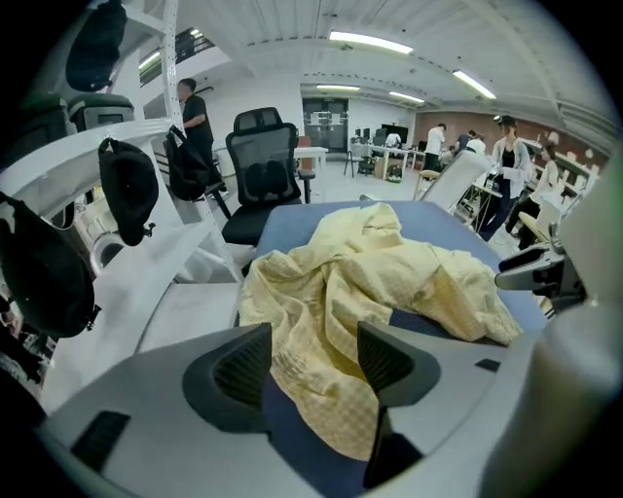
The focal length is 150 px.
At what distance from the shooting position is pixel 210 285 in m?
0.800

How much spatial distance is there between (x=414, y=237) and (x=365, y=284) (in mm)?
237

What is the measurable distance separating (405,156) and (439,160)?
3.149 feet

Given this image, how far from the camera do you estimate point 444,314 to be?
0.153m

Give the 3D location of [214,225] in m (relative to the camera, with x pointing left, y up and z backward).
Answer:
(0.462, 0.124, -0.605)

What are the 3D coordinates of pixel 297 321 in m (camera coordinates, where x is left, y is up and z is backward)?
(0.020, -0.086, -0.169)

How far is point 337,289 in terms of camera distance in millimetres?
179

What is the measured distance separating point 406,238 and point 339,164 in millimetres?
4890

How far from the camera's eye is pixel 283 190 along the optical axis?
107.4 cm

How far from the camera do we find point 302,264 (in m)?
0.203

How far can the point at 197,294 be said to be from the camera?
0.748m

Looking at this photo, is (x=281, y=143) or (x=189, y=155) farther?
(x=281, y=143)

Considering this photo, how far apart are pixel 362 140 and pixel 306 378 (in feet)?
17.460

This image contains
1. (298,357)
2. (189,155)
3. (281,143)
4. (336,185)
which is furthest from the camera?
(336,185)

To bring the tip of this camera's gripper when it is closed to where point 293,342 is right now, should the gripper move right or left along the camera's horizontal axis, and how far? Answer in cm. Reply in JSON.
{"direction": "left", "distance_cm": 3.1}

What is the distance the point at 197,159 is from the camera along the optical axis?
39.4 cm

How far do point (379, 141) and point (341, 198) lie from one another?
245.4 cm

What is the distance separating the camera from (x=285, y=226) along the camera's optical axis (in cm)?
37.0

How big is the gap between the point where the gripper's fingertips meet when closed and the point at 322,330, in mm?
71

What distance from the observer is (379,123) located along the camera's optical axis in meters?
3.845

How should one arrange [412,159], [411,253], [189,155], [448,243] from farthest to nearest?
[412,159]
[189,155]
[448,243]
[411,253]

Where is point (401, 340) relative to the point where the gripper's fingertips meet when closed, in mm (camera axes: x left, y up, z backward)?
(-41, 3, 42)

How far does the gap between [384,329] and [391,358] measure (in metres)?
0.023

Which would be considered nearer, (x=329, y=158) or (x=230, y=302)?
(x=230, y=302)

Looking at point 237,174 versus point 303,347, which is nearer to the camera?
point 303,347

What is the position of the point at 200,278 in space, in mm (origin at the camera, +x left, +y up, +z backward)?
(891, -213, -976)

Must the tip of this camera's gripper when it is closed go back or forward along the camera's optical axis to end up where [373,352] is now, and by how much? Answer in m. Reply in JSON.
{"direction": "back", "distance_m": 0.027}
